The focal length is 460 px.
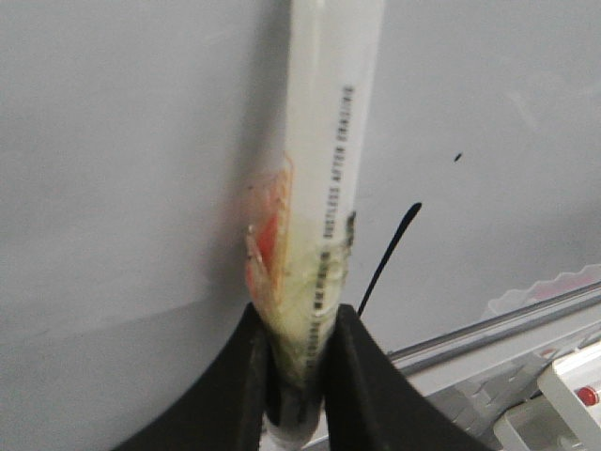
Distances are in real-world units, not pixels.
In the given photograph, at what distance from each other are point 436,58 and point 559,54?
0.140 ft

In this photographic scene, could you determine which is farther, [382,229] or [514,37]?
[382,229]

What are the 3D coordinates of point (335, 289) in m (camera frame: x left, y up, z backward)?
(-0.007, -0.018, -0.098)

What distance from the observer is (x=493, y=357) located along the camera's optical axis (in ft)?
0.952

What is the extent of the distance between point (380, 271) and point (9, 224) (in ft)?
0.368

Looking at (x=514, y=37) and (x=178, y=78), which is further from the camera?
(x=514, y=37)

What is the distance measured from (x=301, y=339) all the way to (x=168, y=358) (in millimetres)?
62

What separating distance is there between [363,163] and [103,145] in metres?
0.063

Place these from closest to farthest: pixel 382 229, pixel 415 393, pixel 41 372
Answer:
1. pixel 415 393
2. pixel 41 372
3. pixel 382 229

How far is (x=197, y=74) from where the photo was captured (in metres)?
0.088

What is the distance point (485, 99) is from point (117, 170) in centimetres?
9.5

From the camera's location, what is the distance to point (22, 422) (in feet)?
0.436

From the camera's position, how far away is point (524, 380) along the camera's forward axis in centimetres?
40.1

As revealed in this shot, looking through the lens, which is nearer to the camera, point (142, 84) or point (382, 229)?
point (142, 84)

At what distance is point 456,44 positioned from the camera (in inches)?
4.31

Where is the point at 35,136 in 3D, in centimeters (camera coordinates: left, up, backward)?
(4.7, 1.2, -8.3)

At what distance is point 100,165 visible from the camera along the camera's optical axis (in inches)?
3.60

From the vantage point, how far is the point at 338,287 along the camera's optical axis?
0.099 m

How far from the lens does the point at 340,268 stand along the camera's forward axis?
0.318 ft

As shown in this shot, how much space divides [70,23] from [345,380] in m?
0.075

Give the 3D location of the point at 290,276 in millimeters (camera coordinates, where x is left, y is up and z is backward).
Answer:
(2, -14, -95)

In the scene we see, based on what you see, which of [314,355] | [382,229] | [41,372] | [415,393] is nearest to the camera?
[415,393]

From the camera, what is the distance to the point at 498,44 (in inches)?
4.53
